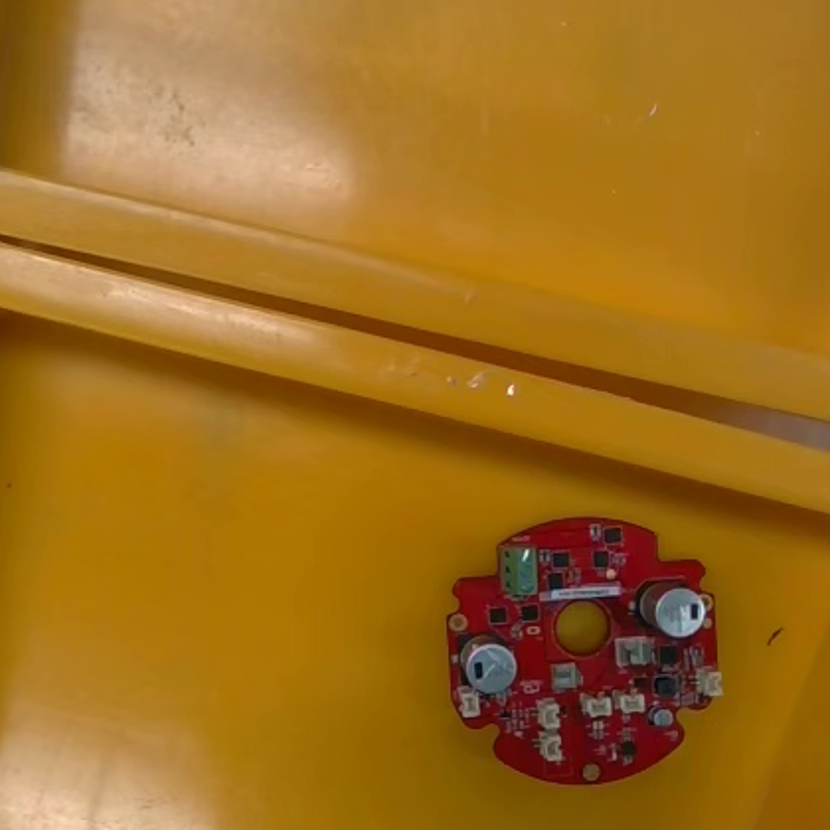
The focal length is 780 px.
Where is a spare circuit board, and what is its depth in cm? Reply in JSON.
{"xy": [580, 647], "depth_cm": 26.6}
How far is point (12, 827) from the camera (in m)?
0.29
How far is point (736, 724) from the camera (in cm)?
27.7
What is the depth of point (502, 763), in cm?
28.0
